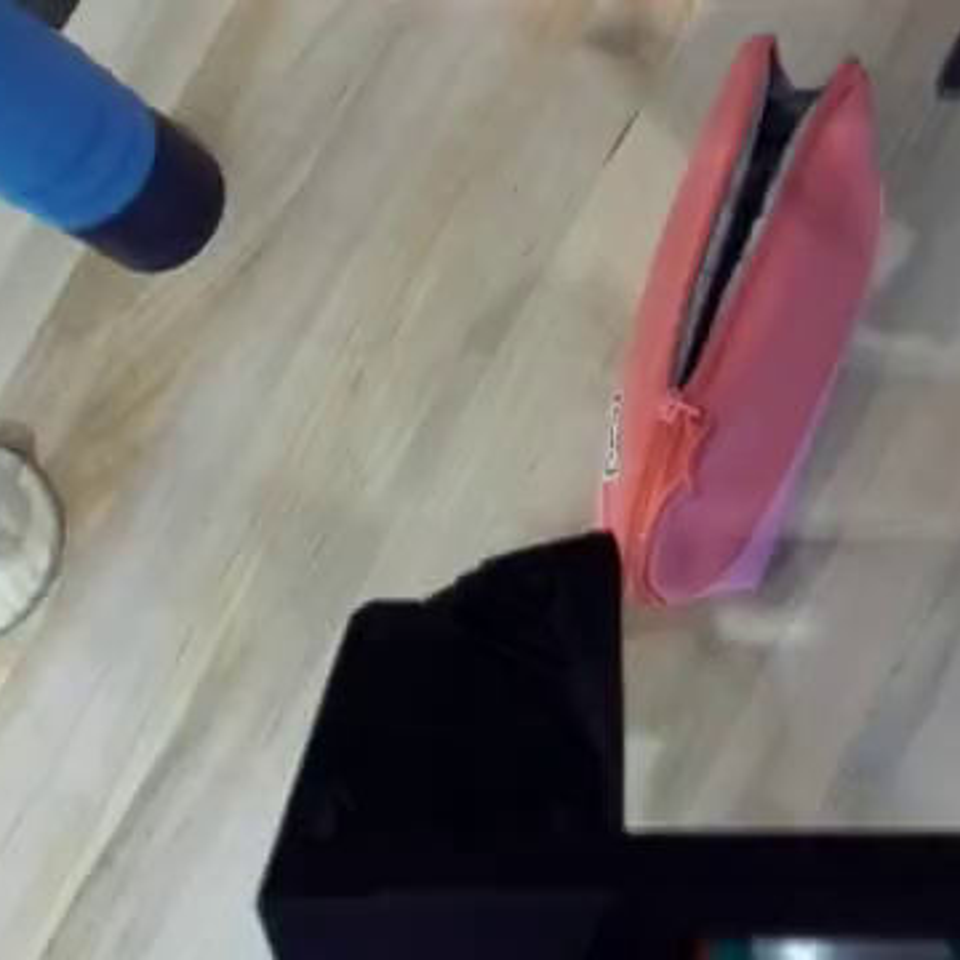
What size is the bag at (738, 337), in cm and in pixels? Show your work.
Real span ≈ 20.7 cm
Endpoints: (651, 601), (821, 90)
Span in pixels = √((821 - 651)² + (601 - 90)²) = 539 px
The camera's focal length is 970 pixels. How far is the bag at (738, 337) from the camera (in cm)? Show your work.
Distance = focal length × real span / span in pixels = 970 × 20.7 / 539 = 37.3 cm
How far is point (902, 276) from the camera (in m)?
0.437
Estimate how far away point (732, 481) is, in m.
0.373
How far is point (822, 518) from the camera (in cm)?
42.8
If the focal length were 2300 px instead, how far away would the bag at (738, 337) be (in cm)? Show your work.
Distance = focal length × real span / span in pixels = 2300 × 20.7 / 539 = 88.3 cm
